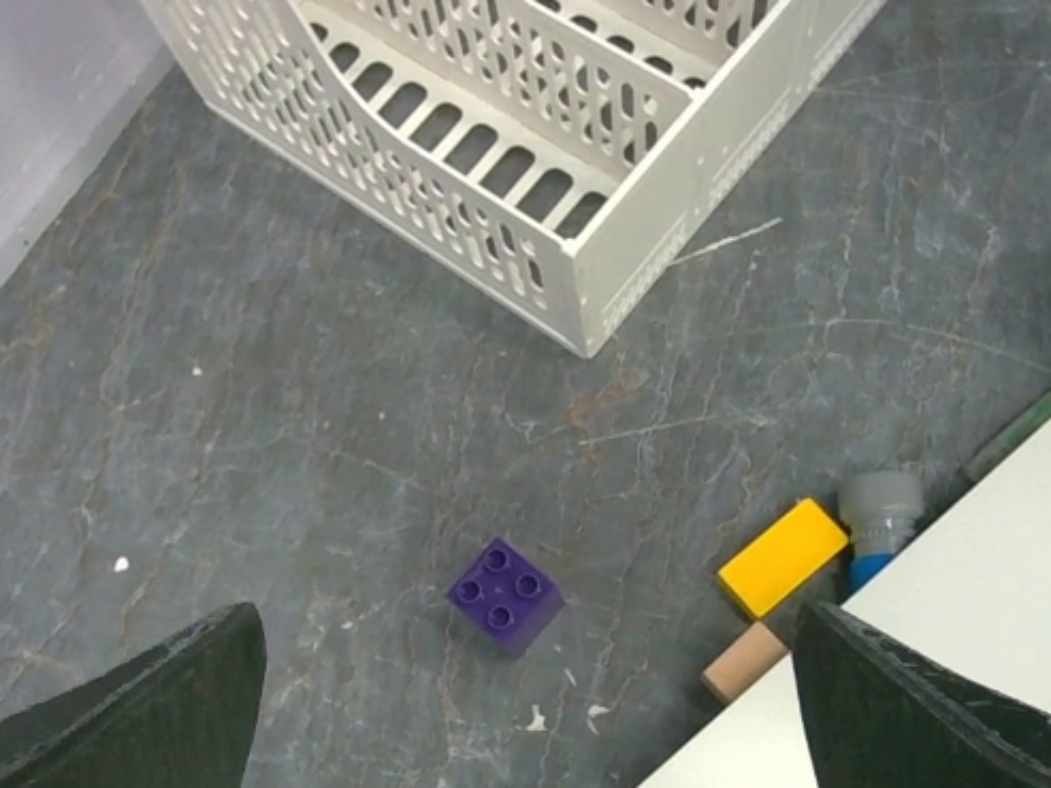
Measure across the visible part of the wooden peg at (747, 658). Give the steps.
Real size ≈ 3.3 cm
Edge pixels: (711, 693), (775, 633)
Size in pixels = √((775 − 711)² + (693 − 633)²) = 88 px
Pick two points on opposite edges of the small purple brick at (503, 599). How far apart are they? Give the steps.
Real size ≈ 3.1 cm
Edge pixels: (480, 627), (533, 566)
Size in pixels = √((533 − 480)² + (627 − 566)²) = 81 px
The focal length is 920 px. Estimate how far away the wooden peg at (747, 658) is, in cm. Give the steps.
Distance = focal length × real size / size in pixels = 920 × 3.3 / 88 = 34.5 cm
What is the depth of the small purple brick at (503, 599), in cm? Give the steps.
Distance = focal length × real size / size in pixels = 920 × 3.1 / 81 = 35.2 cm
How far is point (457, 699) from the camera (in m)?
0.39
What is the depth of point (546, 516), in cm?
40.3
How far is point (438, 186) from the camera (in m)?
0.38
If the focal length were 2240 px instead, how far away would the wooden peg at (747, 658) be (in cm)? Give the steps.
Distance = focal length × real size / size in pixels = 2240 × 3.3 / 88 = 84.0 cm
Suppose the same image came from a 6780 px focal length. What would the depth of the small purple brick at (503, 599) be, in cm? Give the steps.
Distance = focal length × real size / size in pixels = 6780 × 3.1 / 81 = 259.5 cm
